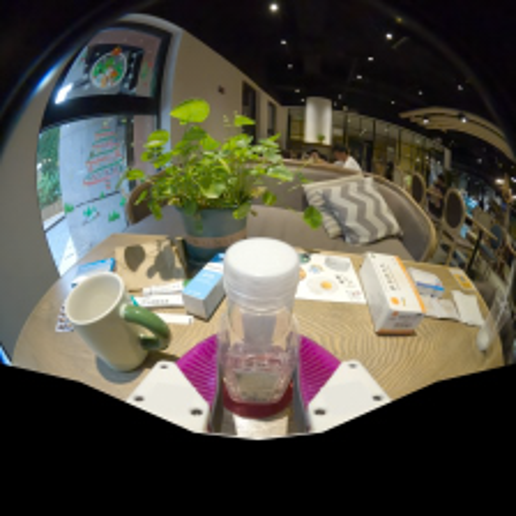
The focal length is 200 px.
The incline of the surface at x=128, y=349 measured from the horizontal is 88°.
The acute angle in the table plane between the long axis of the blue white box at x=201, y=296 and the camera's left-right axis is 69°.
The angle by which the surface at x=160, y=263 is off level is 25°.
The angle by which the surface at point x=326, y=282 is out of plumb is 88°.
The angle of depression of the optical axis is 32°.
